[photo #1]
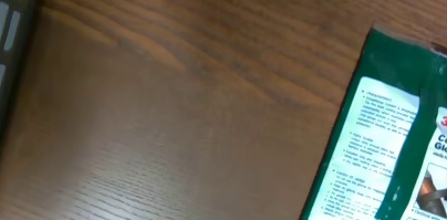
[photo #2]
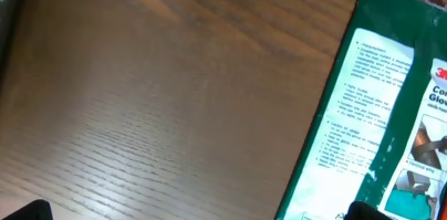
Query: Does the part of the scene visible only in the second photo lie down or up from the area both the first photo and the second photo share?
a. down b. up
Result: a.
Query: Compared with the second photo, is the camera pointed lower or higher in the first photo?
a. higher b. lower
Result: a.
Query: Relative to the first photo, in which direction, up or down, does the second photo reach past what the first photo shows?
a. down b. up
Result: a.
